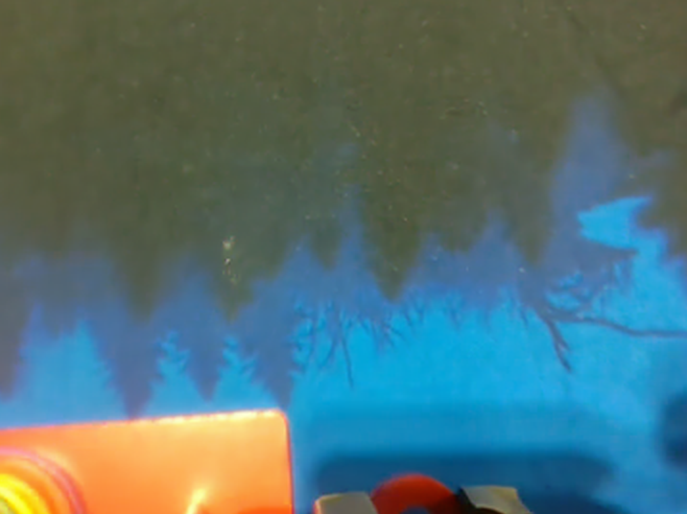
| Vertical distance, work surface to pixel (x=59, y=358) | 0.0 cm. |
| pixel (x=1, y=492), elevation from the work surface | 3.9 cm. |
